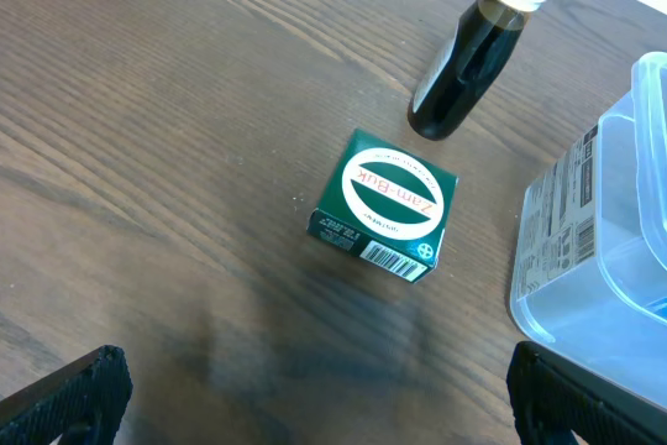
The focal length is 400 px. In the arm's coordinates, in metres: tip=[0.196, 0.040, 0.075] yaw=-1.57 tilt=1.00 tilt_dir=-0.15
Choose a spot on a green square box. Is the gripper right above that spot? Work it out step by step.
Green square box: pixel (378, 216)
Going straight down, the gripper lands at: (257, 404)
Offset right in the image ≈ 0.051 m
Offset up in the image ≈ 0.084 m
Image right, in the arm's axes = (cos(yaw), sin(yaw)) = (cos(-1.57), sin(-1.57)) = (0.001, -1.000)
Image up, in the arm's axes = (-sin(yaw), cos(yaw)) = (1.000, 0.001)
Move = offset right × image right + offset up × image up = 0.051 × (0.001, -1.000) + 0.084 × (1.000, 0.001) = (0.084, -0.051) m
Goal = tip + move = (0.196, 0.040) + (0.084, -0.051) = (0.280, -0.011) m
Length of the move = √(0.084² + (-0.051)²) = 0.098 m
Lined up (within 0.02 m)? 0.098 ≥ 0.02, so no
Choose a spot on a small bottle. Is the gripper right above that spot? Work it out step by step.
Small bottle: pixel (467, 67)
Going straight down, the gripper lands at: (257, 404)
Offset right in the image ≈ 0.096 m
Offset up in the image ≈ 0.167 m
Image right, in the arm's axes = (cos(yaw), sin(yaw)) = (cos(-1.57), sin(-1.57)) = (0.001, -1.000)
Image up, in the arm's axes = (-sin(yaw), cos(yaw)) = (1.000, 0.001)
Move = offset right × image right + offset up × image up = 0.096 × (0.001, -1.000) + 0.167 × (1.000, 0.001) = (0.167, -0.096) m
Goal = tip + move = (0.196, 0.040) + (0.167, -0.096) = (0.363, -0.056) m
Length of the move = √(0.167² + (-0.096)²) = 0.193 m
Lined up (within 0.02 m)? 0.193 ≥ 0.02, so no
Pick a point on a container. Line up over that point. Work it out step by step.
Container: pixel (607, 297)
Going straight down, the gripper lands at: (257, 404)
Offset right in the image ≈ 0.132 m
Offset up in the image ≈ 0.037 m
Image right, in the arm's axes = (cos(yaw), sin(yaw)) = (cos(-1.57), sin(-1.57)) = (0.001, -1.000)
Image up, in the arm's axes = (-sin(yaw), cos(yaw)) = (1.000, 0.001)
Move = offset right × image right + offset up × image up = 0.132 × (0.001, -1.000) + 0.037 × (1.000, 0.001) = (0.037, -0.132) m
Goal = tip + move = (0.196, 0.040) + (0.037, -0.132) = (0.233, -0.092) m
Length of the move = √(0.037² + (-0.132)²) = 0.137 m
Lined up before the move (within 0.02 m)? 0.137 ≥ 0.02, so no
